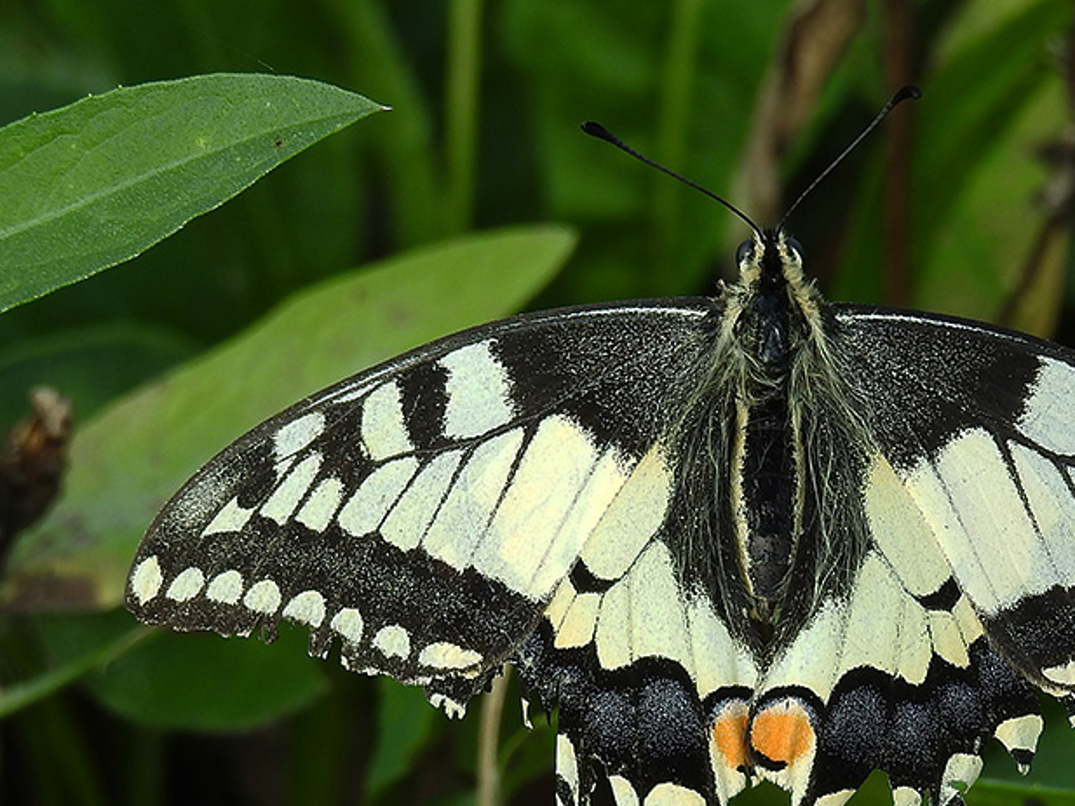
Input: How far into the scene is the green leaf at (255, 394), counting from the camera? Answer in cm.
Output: 16.5
